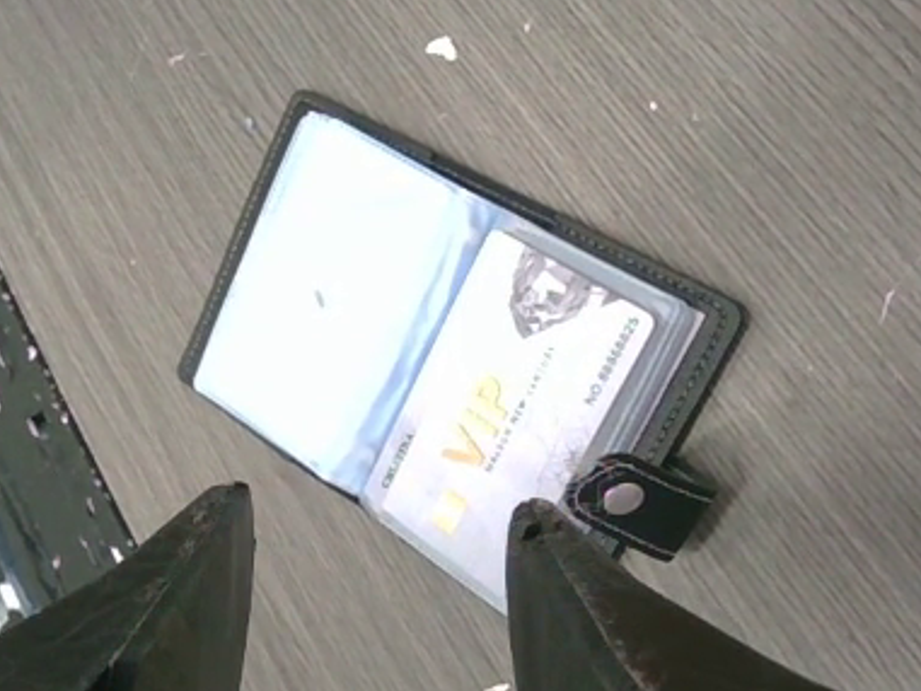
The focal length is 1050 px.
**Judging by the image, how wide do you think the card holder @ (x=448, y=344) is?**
I'd say 9.8 centimetres.

